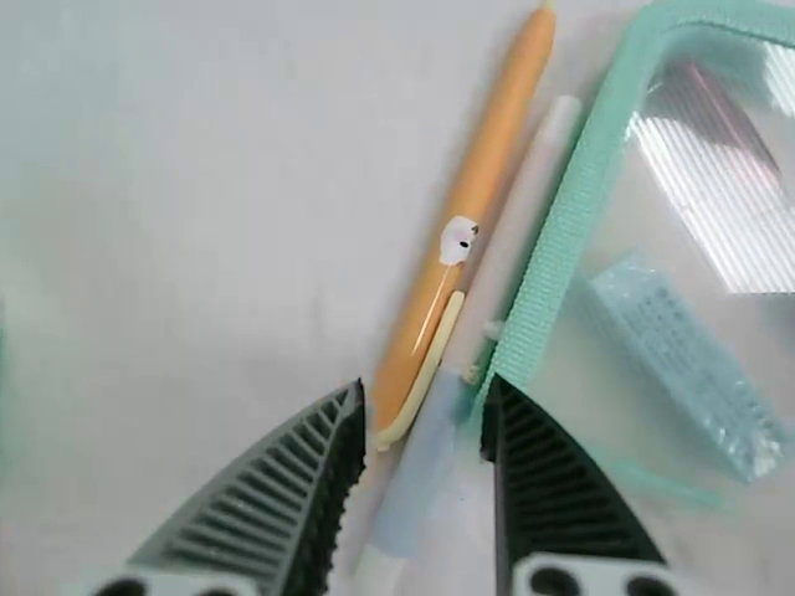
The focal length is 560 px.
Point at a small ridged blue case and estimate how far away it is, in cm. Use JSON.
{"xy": [690, 360], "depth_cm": 15.2}
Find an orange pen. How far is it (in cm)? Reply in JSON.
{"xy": [473, 222], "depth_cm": 16.0}
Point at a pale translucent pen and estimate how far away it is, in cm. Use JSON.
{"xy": [429, 461], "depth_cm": 15.2}
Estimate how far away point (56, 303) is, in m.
0.18
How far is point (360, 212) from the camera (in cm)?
17.2
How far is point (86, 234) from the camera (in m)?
0.18
